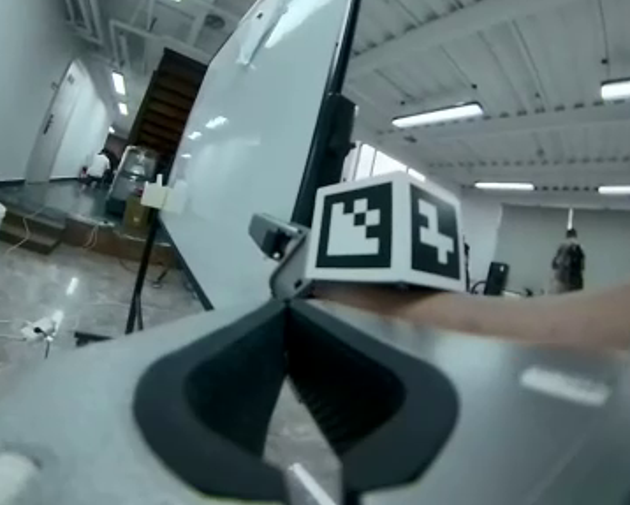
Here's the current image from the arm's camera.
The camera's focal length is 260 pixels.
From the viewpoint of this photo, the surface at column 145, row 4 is 1.6 meters away.
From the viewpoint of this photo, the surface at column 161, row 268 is 2.7 meters away.
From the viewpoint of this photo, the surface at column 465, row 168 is 4.6 meters away.
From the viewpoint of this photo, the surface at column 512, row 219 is 5.1 meters away.
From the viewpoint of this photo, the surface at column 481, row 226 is 5.4 meters away.
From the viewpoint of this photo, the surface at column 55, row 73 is 1.8 meters away.
